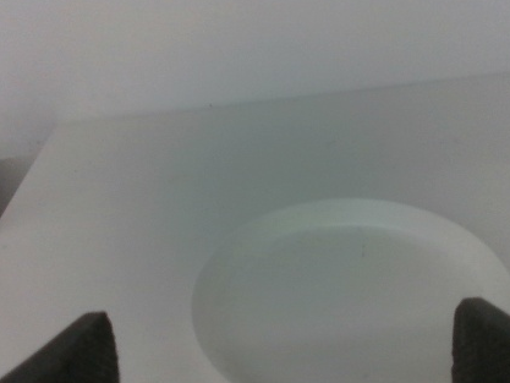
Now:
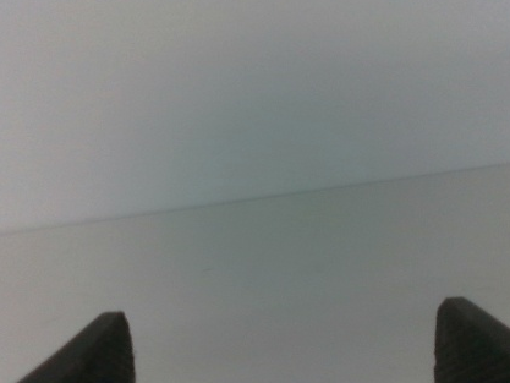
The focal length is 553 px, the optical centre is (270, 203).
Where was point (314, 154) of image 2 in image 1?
[474, 46]
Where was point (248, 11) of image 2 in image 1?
out of view
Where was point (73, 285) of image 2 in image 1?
[211, 165]
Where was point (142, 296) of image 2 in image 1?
[281, 174]
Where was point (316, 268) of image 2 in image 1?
[479, 153]
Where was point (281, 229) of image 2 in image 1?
[435, 122]
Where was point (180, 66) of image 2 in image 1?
out of view
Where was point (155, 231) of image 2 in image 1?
[294, 126]
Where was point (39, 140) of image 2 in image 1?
[181, 26]
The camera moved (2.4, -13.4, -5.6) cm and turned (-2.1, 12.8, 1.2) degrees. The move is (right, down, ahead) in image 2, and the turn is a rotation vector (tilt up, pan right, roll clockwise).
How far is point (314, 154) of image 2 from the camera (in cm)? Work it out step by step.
In image 1: (474, 46)
Lens distortion: small
Corrected for the turn = (474, 46) rotated by (2.1, -12.8, -1.2) degrees = (340, 30)
Disparity in y = 30 - 154 = -124 px
Pixels from centre = 30 - 203 = -173 px
Depth = (focal length × move down - pixels from centre × move ahead) / disparity = (553 × (-13.4) - (-173) × (-5.6)) / (-124) = (-7410.2 - 968.8) / (-124) = -8379 / (-124) = 67.6 cm
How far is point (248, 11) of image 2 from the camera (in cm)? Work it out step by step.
In image 1: out of view, so can't triangulate
Depth ≈ 56.4 cm
